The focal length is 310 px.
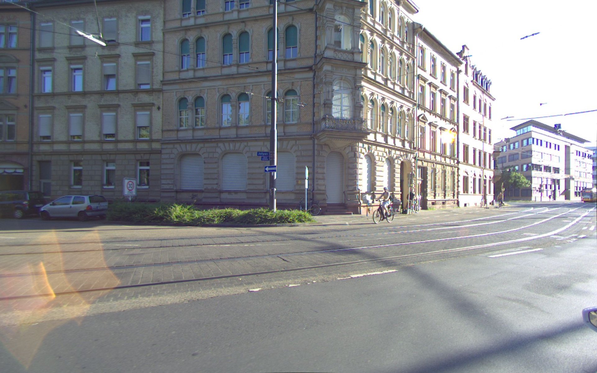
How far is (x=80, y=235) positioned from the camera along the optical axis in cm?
1039

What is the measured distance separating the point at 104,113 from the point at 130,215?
38.9ft

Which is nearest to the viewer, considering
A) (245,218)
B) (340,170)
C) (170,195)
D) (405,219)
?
(245,218)

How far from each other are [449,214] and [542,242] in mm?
14386

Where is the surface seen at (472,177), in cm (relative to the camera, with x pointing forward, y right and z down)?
(3979, 2226, -143)

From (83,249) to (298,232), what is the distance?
6920 millimetres

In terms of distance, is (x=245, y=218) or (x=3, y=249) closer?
(x=3, y=249)

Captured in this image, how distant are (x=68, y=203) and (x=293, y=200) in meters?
12.7

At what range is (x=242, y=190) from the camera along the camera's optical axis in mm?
20921

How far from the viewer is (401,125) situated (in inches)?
1021

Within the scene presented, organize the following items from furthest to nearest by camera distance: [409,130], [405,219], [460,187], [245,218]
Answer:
1. [460,187]
2. [409,130]
3. [405,219]
4. [245,218]

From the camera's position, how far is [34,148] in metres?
24.0

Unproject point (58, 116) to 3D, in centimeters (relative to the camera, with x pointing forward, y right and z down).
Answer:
(2387, -1889, -542)

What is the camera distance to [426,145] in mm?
29298

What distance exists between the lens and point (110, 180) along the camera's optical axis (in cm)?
2406

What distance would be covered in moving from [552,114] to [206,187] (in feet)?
76.9

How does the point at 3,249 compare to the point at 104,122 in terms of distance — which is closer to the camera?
the point at 3,249

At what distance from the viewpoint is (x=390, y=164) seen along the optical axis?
2446 cm

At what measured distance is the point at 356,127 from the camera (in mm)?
19364

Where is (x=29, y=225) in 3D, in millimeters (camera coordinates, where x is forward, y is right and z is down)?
(14314, -12700, 1664)

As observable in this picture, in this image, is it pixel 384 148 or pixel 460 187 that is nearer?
pixel 384 148

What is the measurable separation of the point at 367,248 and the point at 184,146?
17.8 metres

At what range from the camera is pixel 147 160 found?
22.8 m
